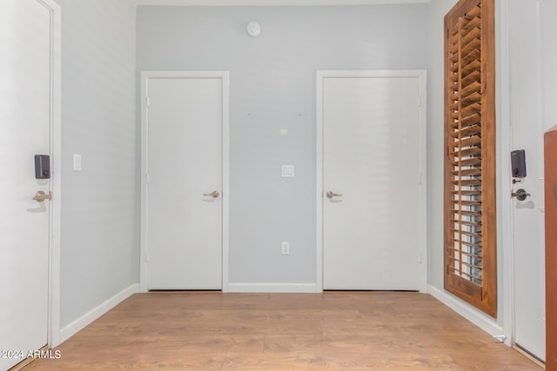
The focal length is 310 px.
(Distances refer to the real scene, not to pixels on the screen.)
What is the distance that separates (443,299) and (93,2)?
3579mm

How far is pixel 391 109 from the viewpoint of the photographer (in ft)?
9.59

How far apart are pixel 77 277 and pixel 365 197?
7.76 ft

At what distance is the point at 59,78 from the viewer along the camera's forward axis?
193 cm

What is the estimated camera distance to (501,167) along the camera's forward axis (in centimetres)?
195

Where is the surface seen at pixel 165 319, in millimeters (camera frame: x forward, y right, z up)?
(2303, -825, -981)

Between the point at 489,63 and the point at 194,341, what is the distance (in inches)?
101

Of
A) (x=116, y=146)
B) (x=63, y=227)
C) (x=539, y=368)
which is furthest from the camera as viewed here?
(x=116, y=146)

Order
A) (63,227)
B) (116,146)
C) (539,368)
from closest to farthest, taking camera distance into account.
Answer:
(539,368), (63,227), (116,146)

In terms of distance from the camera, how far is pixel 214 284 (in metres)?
2.94

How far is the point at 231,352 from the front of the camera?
1.83m

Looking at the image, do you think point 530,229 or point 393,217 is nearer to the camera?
point 530,229

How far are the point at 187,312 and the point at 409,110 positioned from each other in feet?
8.51

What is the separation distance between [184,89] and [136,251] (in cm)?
159

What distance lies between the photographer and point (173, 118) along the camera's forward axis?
2.96 m

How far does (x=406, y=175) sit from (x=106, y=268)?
106 inches

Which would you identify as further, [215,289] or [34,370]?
[215,289]

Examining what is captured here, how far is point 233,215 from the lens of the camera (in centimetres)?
295

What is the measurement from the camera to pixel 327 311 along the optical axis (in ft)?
8.03

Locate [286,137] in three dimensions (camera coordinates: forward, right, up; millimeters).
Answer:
(2947, 77, 448)

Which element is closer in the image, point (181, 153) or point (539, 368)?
point (539, 368)

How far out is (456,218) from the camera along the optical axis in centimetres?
247

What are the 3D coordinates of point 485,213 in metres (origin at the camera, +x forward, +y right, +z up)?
(2.07, 1.36, -0.18)
